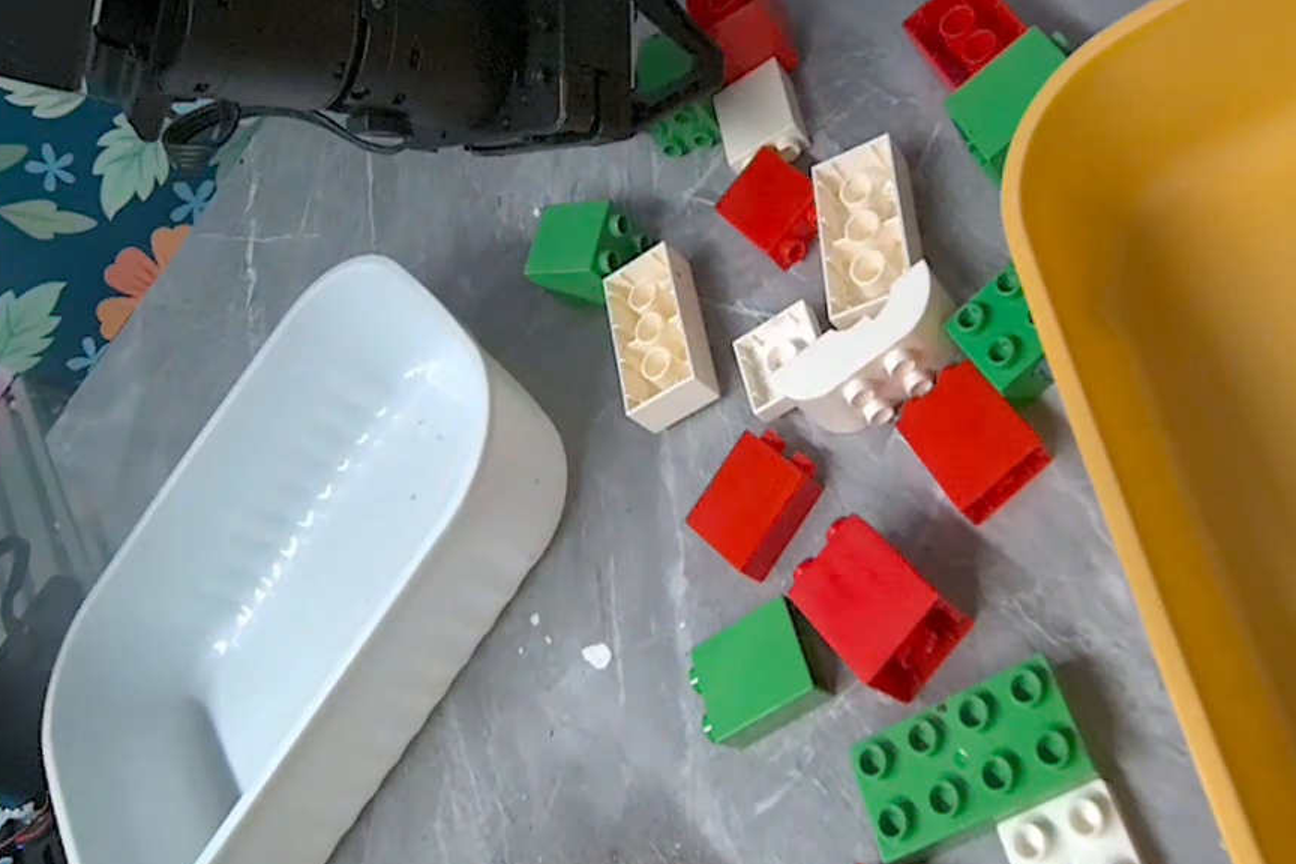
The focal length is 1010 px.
How long do you think the green brick seen at <977, 759> is? Roughly is fine. Tell me briefly.
That's around 6 cm.
